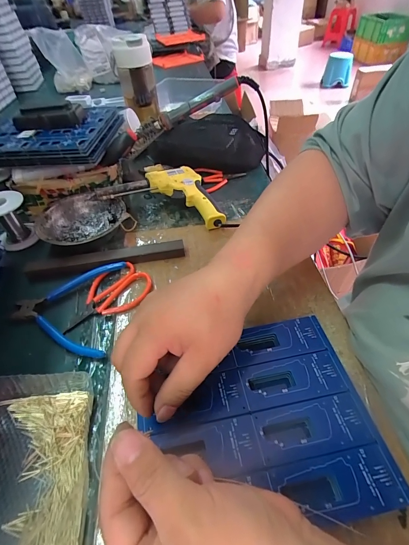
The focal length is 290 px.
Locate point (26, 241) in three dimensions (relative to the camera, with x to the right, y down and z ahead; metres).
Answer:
(-0.275, -0.048, 0.449)

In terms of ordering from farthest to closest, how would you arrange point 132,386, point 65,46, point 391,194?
point 65,46, point 391,194, point 132,386

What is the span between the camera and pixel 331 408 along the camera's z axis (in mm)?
249

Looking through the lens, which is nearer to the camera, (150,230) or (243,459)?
(243,459)

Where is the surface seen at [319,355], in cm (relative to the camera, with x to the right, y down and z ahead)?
(11.2, 8.0, 28.1)

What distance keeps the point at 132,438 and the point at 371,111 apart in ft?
1.095

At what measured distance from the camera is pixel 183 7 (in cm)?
133.5

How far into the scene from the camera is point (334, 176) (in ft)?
1.009

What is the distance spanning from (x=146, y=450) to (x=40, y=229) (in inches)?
14.14

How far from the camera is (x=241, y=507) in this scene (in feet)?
0.480

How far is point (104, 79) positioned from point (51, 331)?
101.8 cm

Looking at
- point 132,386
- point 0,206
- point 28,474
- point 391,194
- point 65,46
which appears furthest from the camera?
point 65,46

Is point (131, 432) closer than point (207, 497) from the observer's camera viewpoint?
No

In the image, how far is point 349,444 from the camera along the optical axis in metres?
0.230

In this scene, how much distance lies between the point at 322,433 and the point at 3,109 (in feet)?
3.755

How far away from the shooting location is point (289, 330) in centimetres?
30.3

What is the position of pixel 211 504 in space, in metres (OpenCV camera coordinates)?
(0.004, 0.116, 0.146)

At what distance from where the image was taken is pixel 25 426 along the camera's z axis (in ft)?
0.859

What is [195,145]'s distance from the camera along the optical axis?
54.6 centimetres

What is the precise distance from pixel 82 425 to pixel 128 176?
1.407ft

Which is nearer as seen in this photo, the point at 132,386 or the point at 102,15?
the point at 132,386

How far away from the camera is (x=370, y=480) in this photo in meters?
0.214

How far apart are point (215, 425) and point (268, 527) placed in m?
0.107
